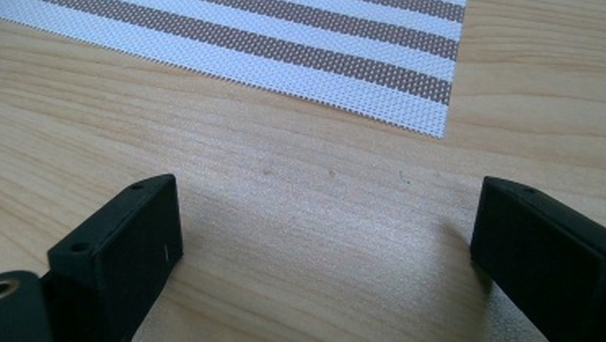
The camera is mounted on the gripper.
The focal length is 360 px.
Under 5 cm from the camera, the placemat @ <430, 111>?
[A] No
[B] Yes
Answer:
A
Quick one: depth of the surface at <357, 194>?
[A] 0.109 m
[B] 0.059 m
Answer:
A
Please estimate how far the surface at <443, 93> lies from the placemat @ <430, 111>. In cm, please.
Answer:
1.0 cm
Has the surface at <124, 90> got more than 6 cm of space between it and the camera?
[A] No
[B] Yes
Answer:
B
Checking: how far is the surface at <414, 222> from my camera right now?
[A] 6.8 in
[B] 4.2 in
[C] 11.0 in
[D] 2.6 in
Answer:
B
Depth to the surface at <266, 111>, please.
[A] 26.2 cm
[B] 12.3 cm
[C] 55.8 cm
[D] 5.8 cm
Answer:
B
